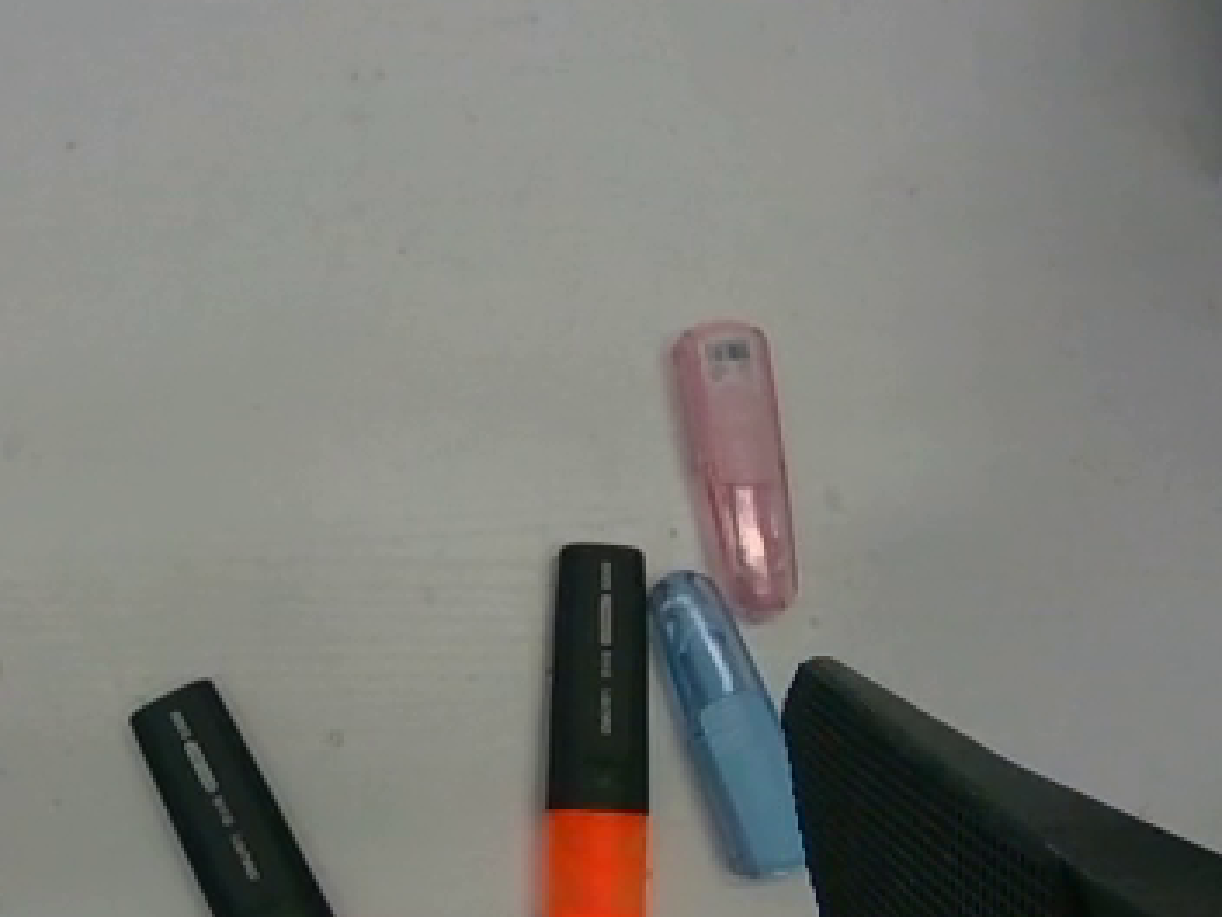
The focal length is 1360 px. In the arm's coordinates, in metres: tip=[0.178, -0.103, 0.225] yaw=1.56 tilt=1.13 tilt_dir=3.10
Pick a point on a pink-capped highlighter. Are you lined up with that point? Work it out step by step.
Pink-capped highlighter: pixel (720, 359)
Spot straight below the gripper: (335, 872)
Offset right in the picture: about 0.106 m
Offset up in the picture: about 0.142 m
Picture right, in the arm's axes = (cos(yaw), sin(yaw)) = (cos(1.56), sin(1.56)) = (0.011, 1.000)
Picture up, in the arm's axes = (-sin(yaw), cos(yaw)) = (-1.000, 0.011)
Move = offset right * picture right + offset up * picture up = 0.106 * (0.011, 1.000) + 0.142 * (-1.000, 0.011) = (-0.141, 0.108) m
Target = tip + move = (0.178, -0.103) + (-0.141, 0.108) = (0.037, 0.005) m
Distance to move = sqrt((-0.141)^2 + 0.108^2) = 0.178 m
Lined up (within 0.02 m)? 0.178 >= 0.02, so no
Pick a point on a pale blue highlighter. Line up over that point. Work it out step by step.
Pale blue highlighter: pixel (730, 720)
Spot straight below the gripper: (335, 872)
Offset right in the picture: about 0.105 m
Offset up in the picture: about 0.039 m
Picture right, in the arm's axes = (cos(yaw), sin(yaw)) = (cos(1.56), sin(1.56)) = (0.011, 1.000)
Picture up, in the arm's axes = (-sin(yaw), cos(yaw)) = (-1.000, 0.011)
Move = offset right * picture right + offset up * picture up = 0.105 * (0.011, 1.000) + 0.039 * (-1.000, 0.011) = (-0.038, 0.105) m
Target = tip + move = (0.178, -0.103) + (-0.038, 0.105) = (0.140, 0.002) m
Distance to move = sqrt((-0.038)^2 + 0.105^2) = 0.112 m
Lined up to begin with (within 0.02 m)? 0.112 >= 0.02, so no
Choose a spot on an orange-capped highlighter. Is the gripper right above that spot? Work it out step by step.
Orange-capped highlighter: pixel (598, 686)
Spot straight below the gripper: (335, 872)
Offset right in the picture: about 0.068 m
Offset up in the picture: about 0.048 m
Picture right, in the arm's axes = (cos(yaw), sin(yaw)) = (cos(1.56), sin(1.56)) = (0.011, 1.000)
Picture up, in the arm's axes = (-sin(yaw), cos(yaw)) = (-1.000, 0.011)
Move = offset right * picture right + offset up * picture up = 0.068 * (0.011, 1.000) + 0.048 * (-1.000, 0.011) = (-0.047, 0.069) m
Target = tip + move = (0.178, -0.103) + (-0.047, 0.069) = (0.131, -0.034) m
Distance to move = sqrt((-0.047)^2 + 0.069^2) = 0.083 m
Lined up (within 0.02 m)? 0.083 >= 0.02, so no
